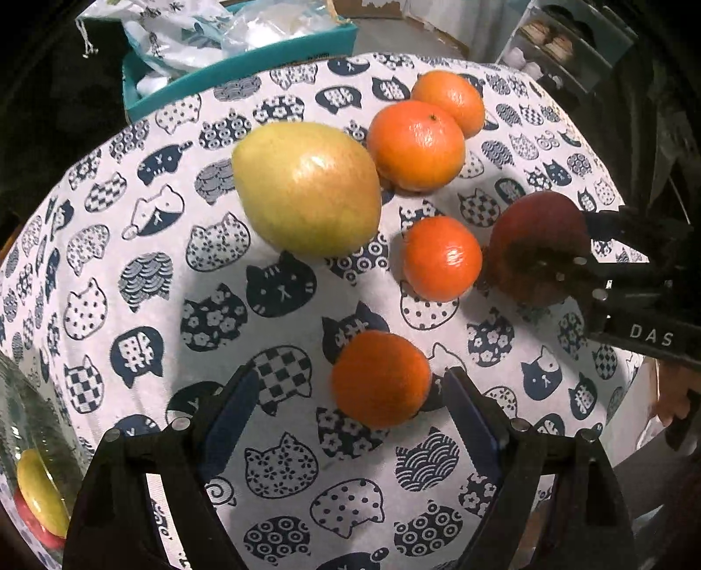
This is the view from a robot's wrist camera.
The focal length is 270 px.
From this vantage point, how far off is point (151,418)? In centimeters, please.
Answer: About 10.8 cm
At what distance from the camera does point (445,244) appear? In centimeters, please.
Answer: About 12.9 cm
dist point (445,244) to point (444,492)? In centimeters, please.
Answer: About 14.3 cm
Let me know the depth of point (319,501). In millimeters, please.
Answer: About 118 mm
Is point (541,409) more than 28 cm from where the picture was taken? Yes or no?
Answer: No
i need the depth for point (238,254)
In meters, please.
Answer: About 0.150 m
